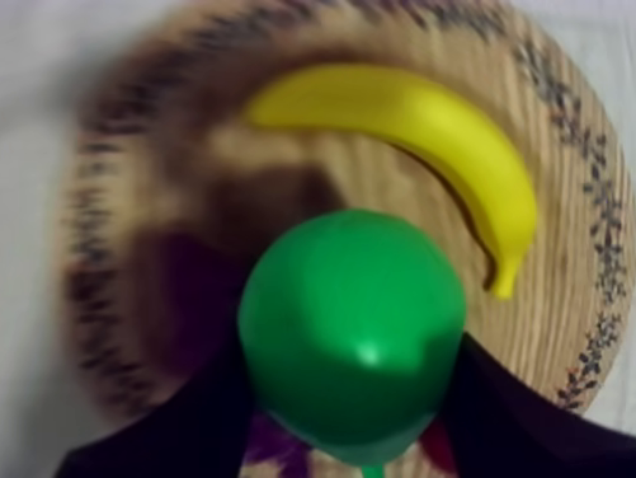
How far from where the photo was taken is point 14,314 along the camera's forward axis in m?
0.246

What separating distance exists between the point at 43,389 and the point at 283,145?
0.203 metres

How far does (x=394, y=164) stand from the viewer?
9.53 inches

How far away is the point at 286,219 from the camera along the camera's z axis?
0.245 m

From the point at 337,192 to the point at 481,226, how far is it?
7.3 centimetres

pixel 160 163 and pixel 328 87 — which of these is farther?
pixel 160 163

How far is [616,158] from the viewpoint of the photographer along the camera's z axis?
237 millimetres

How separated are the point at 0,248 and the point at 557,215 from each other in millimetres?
315

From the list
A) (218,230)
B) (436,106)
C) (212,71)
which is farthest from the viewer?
(218,230)

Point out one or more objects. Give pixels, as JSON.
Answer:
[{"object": "pear", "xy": [353, 332]}]

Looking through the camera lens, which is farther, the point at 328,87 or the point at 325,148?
the point at 325,148

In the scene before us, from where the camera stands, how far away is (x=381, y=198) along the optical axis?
24.5 centimetres

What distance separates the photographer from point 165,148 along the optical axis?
0.747 feet

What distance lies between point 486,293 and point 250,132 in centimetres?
15.1

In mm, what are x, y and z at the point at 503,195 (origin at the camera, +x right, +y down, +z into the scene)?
(84, -20, 212)

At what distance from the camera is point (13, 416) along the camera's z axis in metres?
0.254

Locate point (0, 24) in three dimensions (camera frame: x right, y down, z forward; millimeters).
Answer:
(-184, -122, 219)

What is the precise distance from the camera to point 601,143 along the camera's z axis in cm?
23.6
